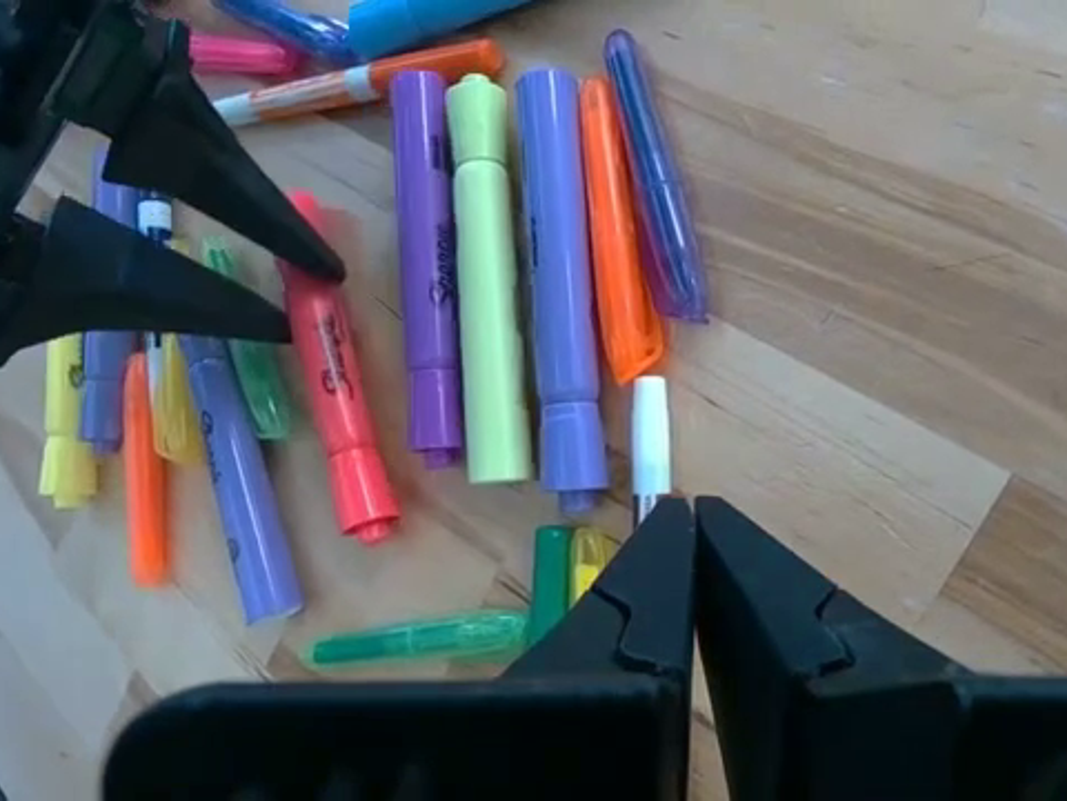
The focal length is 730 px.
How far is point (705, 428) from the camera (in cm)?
18.8
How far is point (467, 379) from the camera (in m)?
0.202
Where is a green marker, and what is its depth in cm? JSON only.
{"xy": [494, 403], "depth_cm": 19.8}
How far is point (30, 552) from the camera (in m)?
0.309
